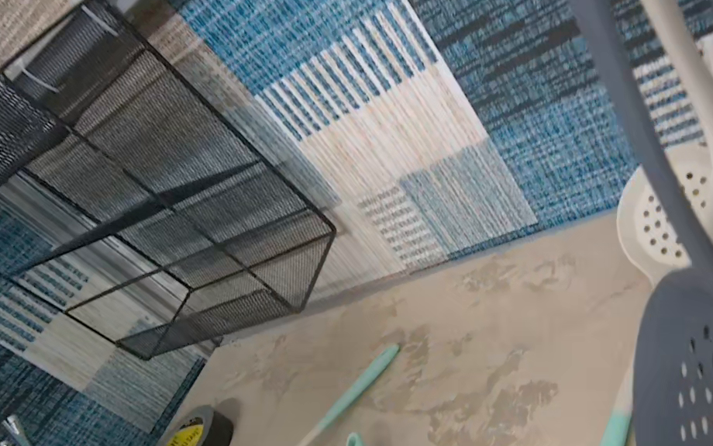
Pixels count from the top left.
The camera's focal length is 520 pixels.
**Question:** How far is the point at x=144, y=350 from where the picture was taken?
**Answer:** 79 centimetres

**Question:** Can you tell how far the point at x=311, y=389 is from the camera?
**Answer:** 63 centimetres

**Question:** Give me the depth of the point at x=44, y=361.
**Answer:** 85 centimetres

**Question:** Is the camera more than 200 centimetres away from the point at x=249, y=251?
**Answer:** no

